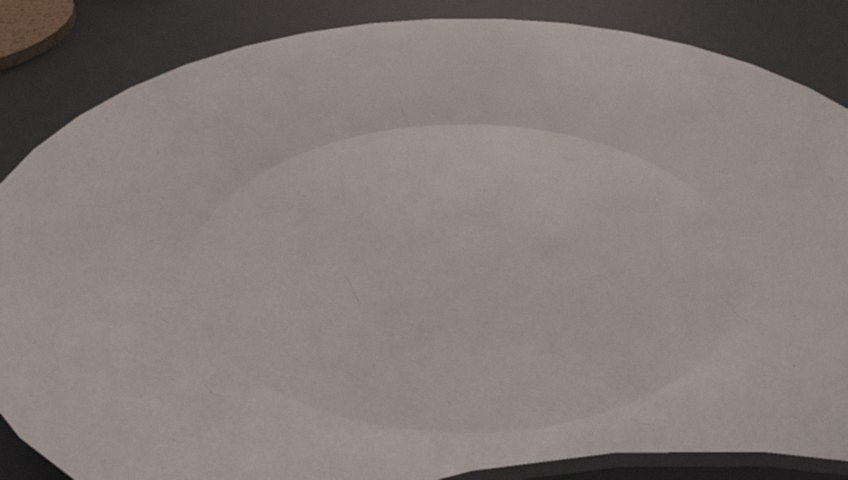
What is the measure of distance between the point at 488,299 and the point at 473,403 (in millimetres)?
36

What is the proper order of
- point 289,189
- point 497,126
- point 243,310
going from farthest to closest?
point 497,126 > point 289,189 > point 243,310

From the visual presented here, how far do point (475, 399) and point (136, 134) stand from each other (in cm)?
13.1

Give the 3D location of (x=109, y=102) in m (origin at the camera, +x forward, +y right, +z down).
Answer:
(0.351, -0.085, -0.037)

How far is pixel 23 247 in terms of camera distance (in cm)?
29.4

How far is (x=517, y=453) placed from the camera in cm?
24.1

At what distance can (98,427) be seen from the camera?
24.1cm

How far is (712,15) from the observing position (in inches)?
17.03

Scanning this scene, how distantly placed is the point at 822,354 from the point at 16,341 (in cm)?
16.2

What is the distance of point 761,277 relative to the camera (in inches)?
11.54

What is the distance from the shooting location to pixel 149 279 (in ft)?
0.964

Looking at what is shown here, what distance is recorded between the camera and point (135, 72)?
403 mm

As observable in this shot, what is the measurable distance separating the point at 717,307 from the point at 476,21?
0.143 meters

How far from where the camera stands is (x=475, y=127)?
14.15 inches

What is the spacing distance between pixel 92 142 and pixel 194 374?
0.097 metres

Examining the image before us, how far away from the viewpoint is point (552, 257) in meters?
0.304

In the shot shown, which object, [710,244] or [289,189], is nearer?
[710,244]

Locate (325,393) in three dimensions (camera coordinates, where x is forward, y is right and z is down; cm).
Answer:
(26.3, -2.0, 3.1)

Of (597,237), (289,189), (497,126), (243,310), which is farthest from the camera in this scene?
(497,126)

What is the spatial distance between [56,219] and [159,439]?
0.283 feet

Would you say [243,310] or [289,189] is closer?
[243,310]

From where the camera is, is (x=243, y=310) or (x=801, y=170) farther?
(x=801, y=170)

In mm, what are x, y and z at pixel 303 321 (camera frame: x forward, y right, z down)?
(284, -26, 18)
